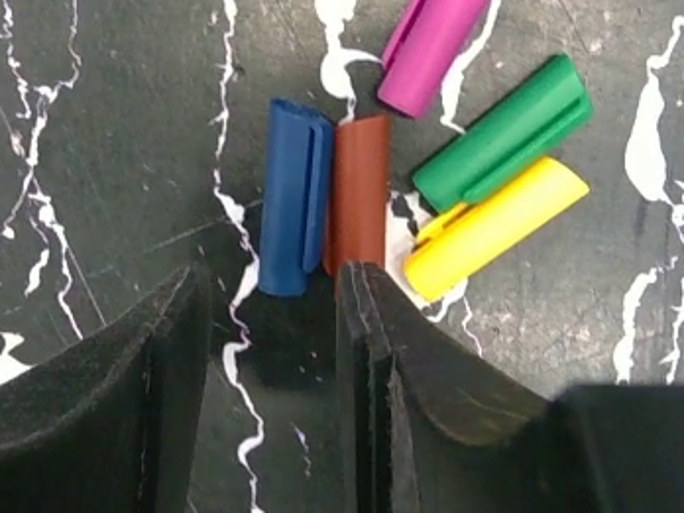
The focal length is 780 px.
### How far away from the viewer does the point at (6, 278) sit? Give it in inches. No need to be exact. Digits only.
7

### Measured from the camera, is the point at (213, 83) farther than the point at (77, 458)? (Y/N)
Y.

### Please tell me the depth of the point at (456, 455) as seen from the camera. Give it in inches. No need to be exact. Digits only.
2

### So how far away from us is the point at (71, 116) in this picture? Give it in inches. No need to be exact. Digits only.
7

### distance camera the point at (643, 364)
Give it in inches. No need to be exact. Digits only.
7

